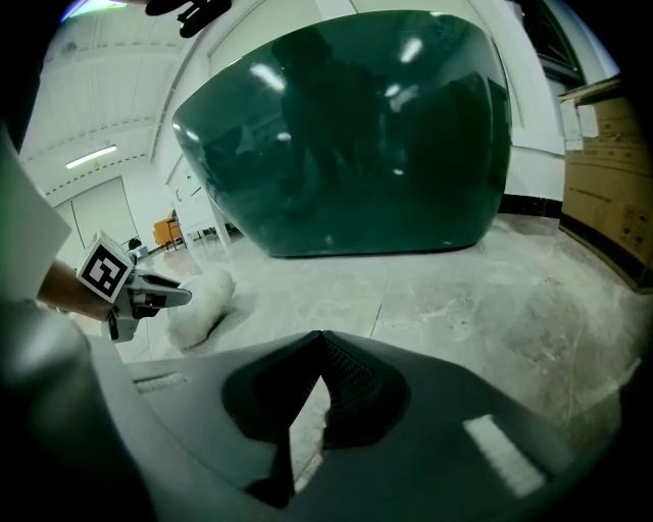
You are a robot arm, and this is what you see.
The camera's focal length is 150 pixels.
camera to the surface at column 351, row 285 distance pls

11.6 in

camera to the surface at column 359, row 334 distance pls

7.7 in

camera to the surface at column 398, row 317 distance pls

8.0 in

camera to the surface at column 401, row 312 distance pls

8.3 in

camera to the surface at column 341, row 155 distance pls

9.4 in

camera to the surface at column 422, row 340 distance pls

6.4 in

